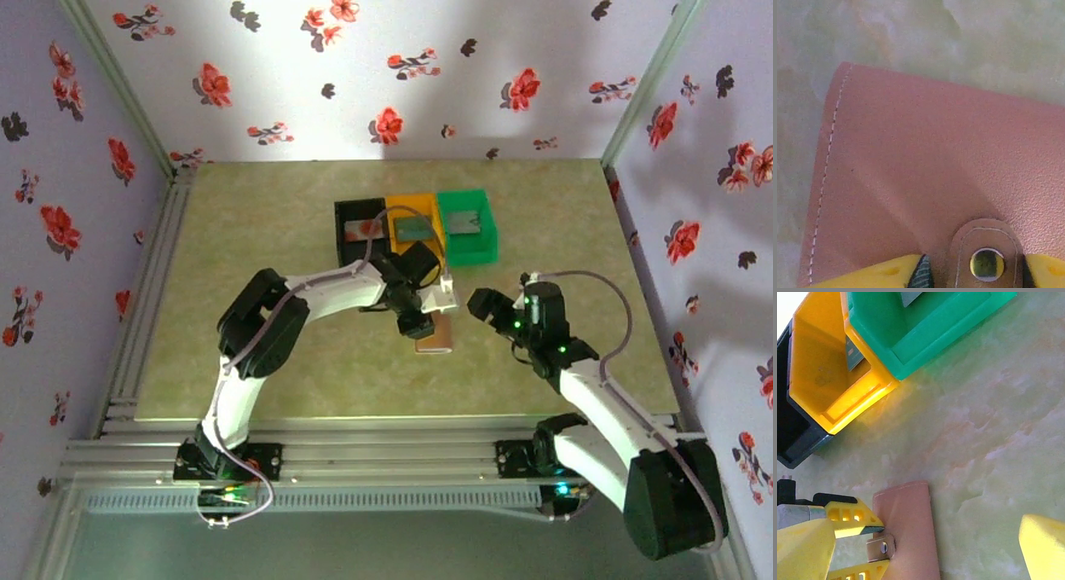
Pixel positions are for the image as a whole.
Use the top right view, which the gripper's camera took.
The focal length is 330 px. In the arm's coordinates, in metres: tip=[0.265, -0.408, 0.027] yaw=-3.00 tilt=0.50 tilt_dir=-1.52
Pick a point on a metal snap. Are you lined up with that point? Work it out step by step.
Metal snap: at (988, 264)
Where the gripper would land: (973, 249)
Gap right in the image ≈ 0.004 m
Gap up in the image ≈ -0.002 m
Image right, in the arm's axes = (cos(yaw), sin(yaw)) = (cos(-3.00), sin(-3.00)) = (-0.990, -0.141)
Image up, in the arm's axes = (-sin(yaw), cos(yaw)) = (0.141, -0.990)
Move = gap right × image right + gap up × image up = 0.004 × (-0.990, -0.141) + (-0.002) × (0.141, -0.990) = (-0.004, 0.001) m
Target = tip + move = (0.265, -0.408) + (-0.004, 0.001) = (0.261, -0.407) m
Length of the move = √((-0.004)² + 0.001²) = 0.004 m
Lined up (within 0.02 m)? 0.004 < 0.02, so yes
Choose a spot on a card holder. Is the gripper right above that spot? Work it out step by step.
Card holder: at (1003, 172)
Where the gripper would land: (973, 249)
Gap right in the image ≈ 0.008 m
Gap up in the image ≈ 0.023 m
Image right, in the arm's axes = (cos(yaw), sin(yaw)) = (cos(-3.00), sin(-3.00)) = (-0.990, -0.141)
Image up, in the arm's axes = (-sin(yaw), cos(yaw)) = (0.141, -0.990)
Move = gap right × image right + gap up × image up = 0.008 × (-0.990, -0.141) + 0.023 × (0.141, -0.990) = (-0.005, -0.024) m
Target = tip + move = (0.265, -0.408) + (-0.005, -0.024) = (0.260, -0.432) m
Length of the move = √((-0.005)² + (-0.024)²) = 0.025 m
Lined up (within 0.02 m)? 0.025 ≥ 0.02, so no
